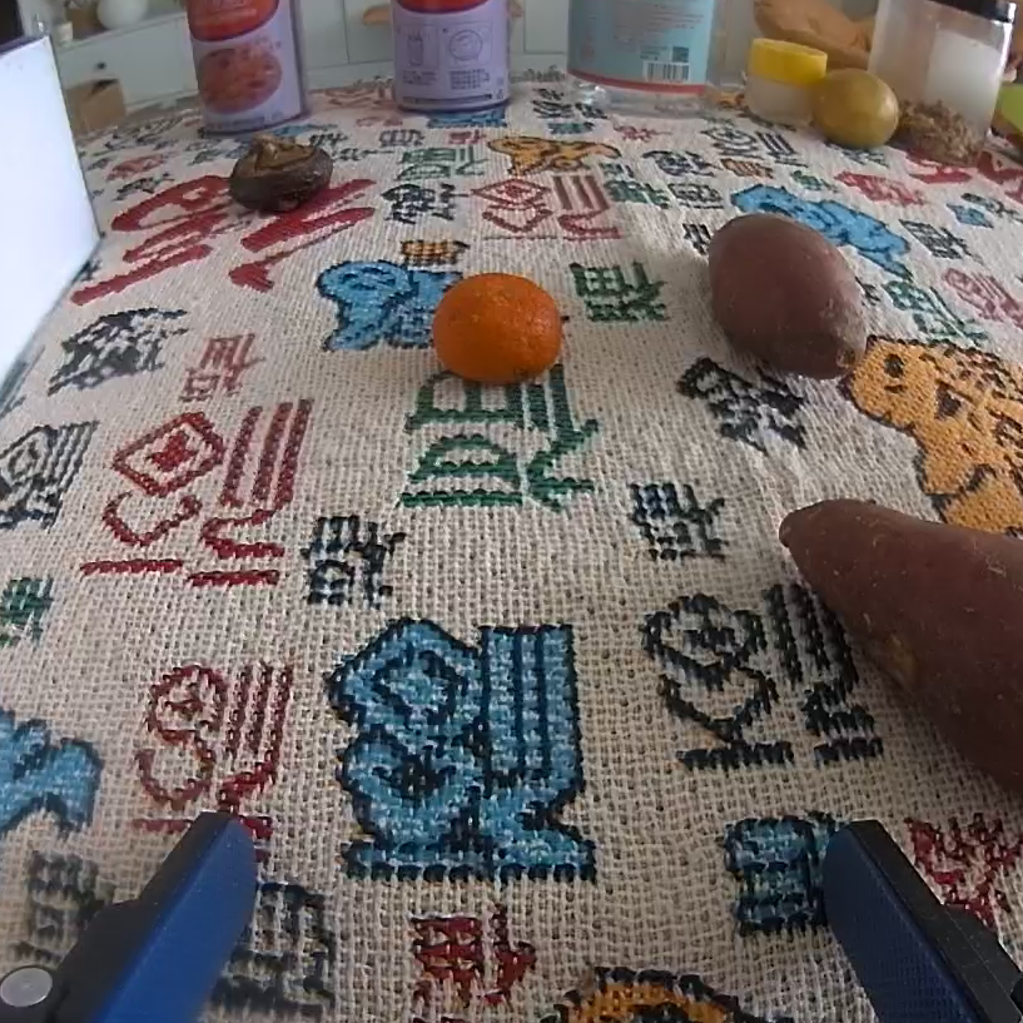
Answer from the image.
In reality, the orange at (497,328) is 32 mm wide.
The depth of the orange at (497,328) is 178 mm.
